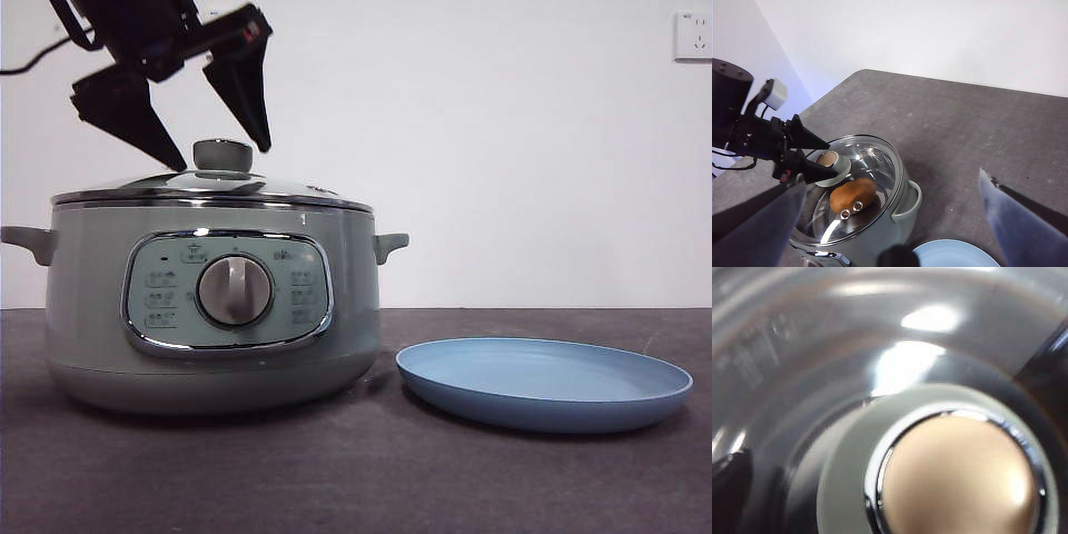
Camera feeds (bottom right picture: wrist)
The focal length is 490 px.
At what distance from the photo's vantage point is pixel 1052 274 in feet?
0.696

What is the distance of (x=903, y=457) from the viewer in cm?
11.7

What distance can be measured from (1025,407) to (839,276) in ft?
0.337

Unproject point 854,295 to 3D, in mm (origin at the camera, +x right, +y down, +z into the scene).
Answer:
(-16, -47, 219)

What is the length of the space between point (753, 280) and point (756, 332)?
0.022 meters

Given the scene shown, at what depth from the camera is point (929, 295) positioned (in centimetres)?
22.3

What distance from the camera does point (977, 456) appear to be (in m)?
0.115

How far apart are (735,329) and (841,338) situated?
0.047 meters

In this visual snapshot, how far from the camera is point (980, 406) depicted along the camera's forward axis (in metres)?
0.132

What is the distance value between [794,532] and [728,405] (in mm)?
136

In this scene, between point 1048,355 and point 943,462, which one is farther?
point 1048,355

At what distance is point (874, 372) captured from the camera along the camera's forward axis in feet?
0.759

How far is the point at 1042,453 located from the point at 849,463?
0.310ft

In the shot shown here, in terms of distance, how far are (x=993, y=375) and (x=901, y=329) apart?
49 mm

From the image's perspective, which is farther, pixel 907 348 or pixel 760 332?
pixel 907 348

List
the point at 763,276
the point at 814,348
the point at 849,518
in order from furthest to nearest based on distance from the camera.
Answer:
the point at 814,348, the point at 763,276, the point at 849,518

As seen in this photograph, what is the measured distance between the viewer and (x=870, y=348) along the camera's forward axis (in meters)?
0.232

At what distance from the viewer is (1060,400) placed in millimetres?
218

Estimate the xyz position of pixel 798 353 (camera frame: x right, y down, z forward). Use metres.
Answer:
(-0.041, -0.021, 0.222)

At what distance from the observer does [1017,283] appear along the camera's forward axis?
21.6cm

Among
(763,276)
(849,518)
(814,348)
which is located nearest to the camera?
(849,518)

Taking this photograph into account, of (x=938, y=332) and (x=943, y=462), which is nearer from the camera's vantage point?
(x=943, y=462)

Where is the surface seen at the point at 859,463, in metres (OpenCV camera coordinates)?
(-0.007, 0.015, 0.120)
